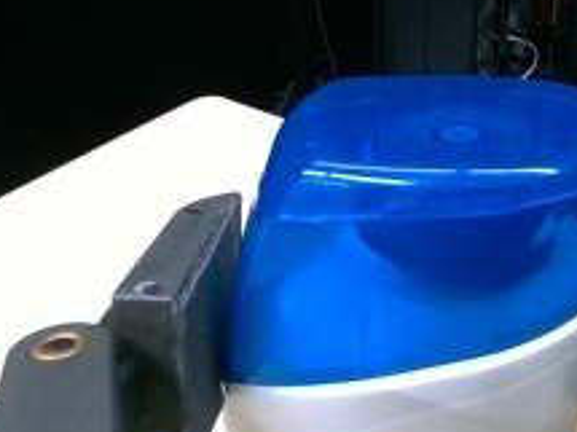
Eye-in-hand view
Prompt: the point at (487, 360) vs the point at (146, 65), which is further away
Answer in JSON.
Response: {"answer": "point at (146, 65)"}

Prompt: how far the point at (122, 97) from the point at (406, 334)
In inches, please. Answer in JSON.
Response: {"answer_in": 41.9}

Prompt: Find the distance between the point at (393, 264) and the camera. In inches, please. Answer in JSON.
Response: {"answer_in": 2.7}

